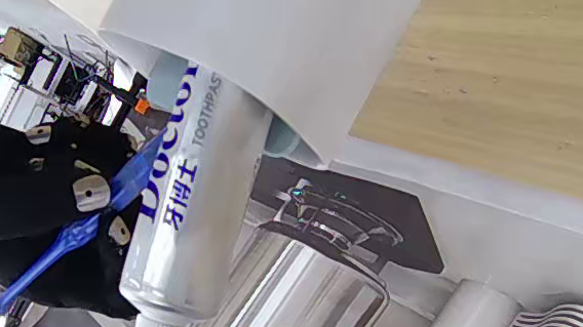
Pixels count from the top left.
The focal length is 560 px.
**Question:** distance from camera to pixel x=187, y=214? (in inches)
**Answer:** Looking through the camera, pixel x=187, y=214 is about 7 inches away.

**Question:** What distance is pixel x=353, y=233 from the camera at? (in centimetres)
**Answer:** The camera sees pixel x=353, y=233 at a depth of 69 centimetres.

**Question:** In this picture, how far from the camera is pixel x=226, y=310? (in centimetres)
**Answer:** Pixel x=226, y=310 sits 76 centimetres from the camera.

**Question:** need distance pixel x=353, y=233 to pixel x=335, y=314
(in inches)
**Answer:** The distance separating pixel x=353, y=233 and pixel x=335, y=314 is roughly 4 inches.

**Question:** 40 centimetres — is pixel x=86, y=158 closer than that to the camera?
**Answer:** Yes

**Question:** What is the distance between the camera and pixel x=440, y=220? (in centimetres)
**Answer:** Relative to the camera, pixel x=440, y=220 sits at a depth of 62 centimetres.

